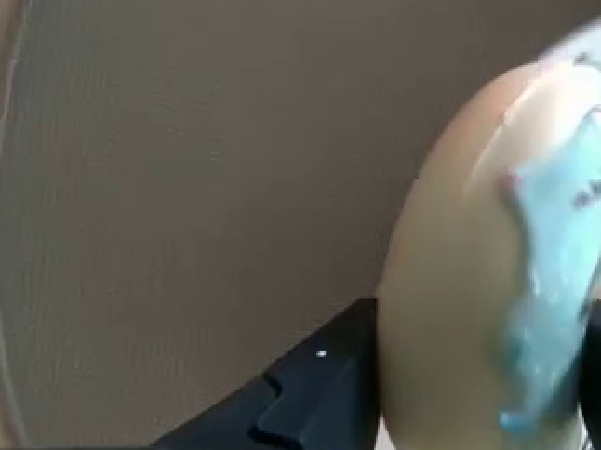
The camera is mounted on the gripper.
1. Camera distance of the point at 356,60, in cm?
about 15cm
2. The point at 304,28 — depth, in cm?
about 15cm
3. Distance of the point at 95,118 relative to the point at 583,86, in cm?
about 11cm
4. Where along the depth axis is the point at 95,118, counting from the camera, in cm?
about 15cm
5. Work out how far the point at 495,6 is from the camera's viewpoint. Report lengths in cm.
about 15cm
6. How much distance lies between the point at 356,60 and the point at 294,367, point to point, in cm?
about 9cm
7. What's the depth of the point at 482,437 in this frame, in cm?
about 9cm
